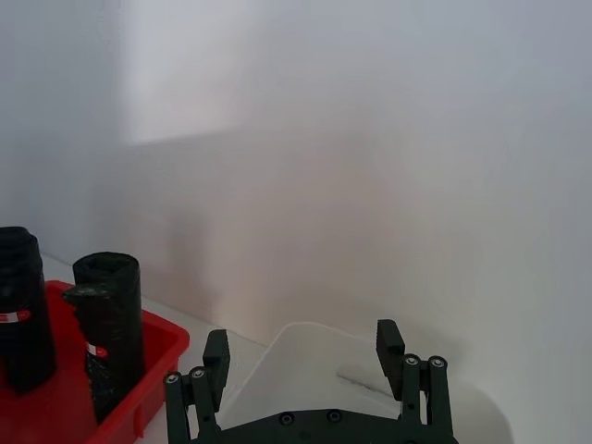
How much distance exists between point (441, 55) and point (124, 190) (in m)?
0.38

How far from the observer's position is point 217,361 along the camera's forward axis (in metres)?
0.15

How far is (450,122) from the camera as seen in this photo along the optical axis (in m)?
0.30

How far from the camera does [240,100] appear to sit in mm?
360

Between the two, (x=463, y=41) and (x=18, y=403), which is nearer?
(x=463, y=41)

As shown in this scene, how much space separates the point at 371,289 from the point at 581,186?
0.20 metres

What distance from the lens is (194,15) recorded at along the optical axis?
344 millimetres

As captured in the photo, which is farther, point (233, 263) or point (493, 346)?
point (233, 263)

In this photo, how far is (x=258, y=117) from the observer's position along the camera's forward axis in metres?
0.36

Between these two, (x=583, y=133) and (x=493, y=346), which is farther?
(x=493, y=346)

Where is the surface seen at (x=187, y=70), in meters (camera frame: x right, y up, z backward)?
(-0.108, 0.154, -0.368)

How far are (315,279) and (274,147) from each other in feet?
0.49

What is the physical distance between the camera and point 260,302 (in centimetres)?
44.2

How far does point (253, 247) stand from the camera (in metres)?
0.42

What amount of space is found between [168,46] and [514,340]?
45.2 cm

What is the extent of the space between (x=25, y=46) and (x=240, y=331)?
42.6 cm

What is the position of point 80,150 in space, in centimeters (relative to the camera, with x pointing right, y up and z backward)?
(-26.6, 9.0, -45.1)

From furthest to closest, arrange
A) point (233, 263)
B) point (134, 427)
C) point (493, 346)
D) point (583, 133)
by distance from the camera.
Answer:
1. point (233, 263)
2. point (493, 346)
3. point (134, 427)
4. point (583, 133)

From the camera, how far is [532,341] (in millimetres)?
349

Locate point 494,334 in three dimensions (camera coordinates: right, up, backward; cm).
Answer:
(19.9, -11.1, -35.9)

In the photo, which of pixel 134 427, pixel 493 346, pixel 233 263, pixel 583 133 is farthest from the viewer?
pixel 233 263

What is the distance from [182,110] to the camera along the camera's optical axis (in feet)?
1.27

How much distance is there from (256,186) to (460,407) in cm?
28.1
